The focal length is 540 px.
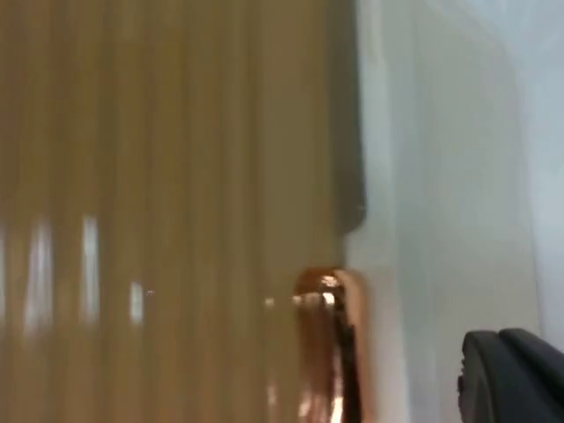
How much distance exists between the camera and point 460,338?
19.6cm

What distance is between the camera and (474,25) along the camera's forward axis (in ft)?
0.83

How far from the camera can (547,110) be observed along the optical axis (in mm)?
228

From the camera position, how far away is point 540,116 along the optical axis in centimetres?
22.9

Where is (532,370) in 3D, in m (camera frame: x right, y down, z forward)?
(0.045, 0.027, 0.099)

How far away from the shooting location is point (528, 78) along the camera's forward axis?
23.4 centimetres

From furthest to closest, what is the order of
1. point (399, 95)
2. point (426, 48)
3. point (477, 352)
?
1. point (426, 48)
2. point (399, 95)
3. point (477, 352)

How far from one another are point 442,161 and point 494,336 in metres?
0.10

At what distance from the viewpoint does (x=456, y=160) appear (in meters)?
0.21

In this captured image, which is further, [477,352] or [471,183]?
[471,183]

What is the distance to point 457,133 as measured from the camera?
219 mm

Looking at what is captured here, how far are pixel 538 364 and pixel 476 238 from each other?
0.414 ft

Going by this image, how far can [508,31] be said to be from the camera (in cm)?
24.2

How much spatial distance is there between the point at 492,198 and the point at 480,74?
0.190 ft

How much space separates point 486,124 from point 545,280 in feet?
0.24

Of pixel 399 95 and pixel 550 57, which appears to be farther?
pixel 550 57

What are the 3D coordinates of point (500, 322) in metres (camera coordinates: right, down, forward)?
(0.091, 0.043, 0.231)

